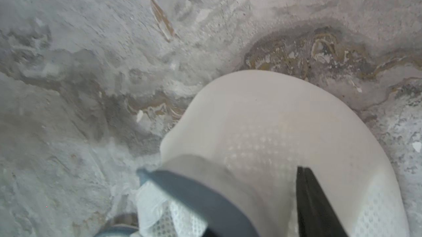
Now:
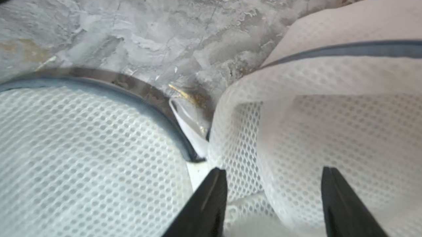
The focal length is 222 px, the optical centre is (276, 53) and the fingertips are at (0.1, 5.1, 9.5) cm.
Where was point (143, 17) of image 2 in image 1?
[132, 176]
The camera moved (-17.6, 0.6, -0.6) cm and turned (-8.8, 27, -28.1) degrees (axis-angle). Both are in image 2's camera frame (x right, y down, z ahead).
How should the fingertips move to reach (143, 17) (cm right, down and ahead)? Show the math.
Match in image 1: (132, 176)
Lens distortion: small
Corrected for the turn = (132, 176) rotated by (8.8, -27, 28.1) degrees = (-162, 38)
Disparity in x = -162 − 143 = -305 px
Pixels from centre = -162 − 276 = -438 px
Depth = (focal length × move right − pixels from centre × move ahead) / disparity = (222 × (-17.6) − (-438) × (-0.6)) / (-305) = (-3907.2 − 262.8) / (-305) = -4170 / (-305) = 13.7 cm
Right of the camera = (x − centre x) × depth / focal length = (143 − 276) × 13.7 / 222 = -8.2 cm
Down from the camera = (y − centre y) × depth / focal length = (17 − 53) × 13.7 / 222 = -2.2 cm
Offset = (right, down, depth) − fingertips = (-8.2, -2.2, 13.7) − (0.1, 5.1, 9.5) = (-8.3, -7.3, 4.2) cm
Would closing now pinch that exact spot? no
